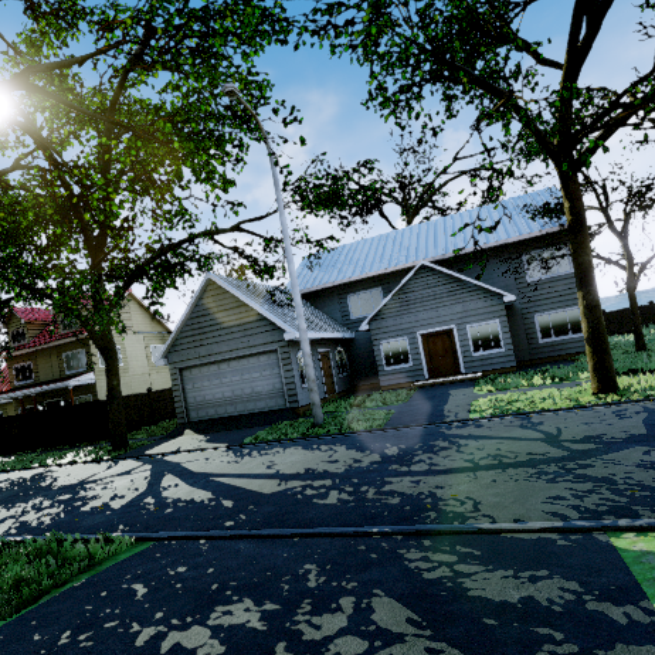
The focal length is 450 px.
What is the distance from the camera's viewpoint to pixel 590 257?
1190 centimetres

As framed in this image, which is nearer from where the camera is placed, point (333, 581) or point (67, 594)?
point (333, 581)

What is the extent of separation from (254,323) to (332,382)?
5.62m

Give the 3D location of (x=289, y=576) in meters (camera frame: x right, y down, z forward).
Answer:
(-0.37, 2.41, 4.27)

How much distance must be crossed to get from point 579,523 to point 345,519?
265cm

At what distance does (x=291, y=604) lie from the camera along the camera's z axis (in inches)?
145

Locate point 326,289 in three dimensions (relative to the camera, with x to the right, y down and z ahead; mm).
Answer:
(-120, -2101, 26140)

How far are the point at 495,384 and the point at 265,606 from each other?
1398cm

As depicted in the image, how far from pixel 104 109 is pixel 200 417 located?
44.6ft

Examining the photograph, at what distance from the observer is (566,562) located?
3.86 m

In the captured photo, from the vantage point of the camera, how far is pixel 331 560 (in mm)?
4546

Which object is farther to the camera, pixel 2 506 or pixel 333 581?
pixel 2 506

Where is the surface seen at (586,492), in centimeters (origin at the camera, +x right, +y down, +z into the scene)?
(303, 196, 546)

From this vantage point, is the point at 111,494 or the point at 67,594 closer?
the point at 67,594

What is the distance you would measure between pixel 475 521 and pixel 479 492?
919 millimetres

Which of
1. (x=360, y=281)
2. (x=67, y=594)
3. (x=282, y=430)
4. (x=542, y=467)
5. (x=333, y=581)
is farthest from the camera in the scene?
(x=360, y=281)

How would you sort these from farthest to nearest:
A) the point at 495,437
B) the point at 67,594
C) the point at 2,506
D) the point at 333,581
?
the point at 2,506 > the point at 495,437 > the point at 67,594 > the point at 333,581

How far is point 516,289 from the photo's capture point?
22930 mm

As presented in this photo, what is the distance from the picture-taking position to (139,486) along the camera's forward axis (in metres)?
9.90

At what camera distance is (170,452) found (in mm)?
14617

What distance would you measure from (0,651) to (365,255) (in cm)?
2525

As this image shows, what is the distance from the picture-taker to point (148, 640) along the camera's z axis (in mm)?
3421

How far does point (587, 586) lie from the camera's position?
341 centimetres
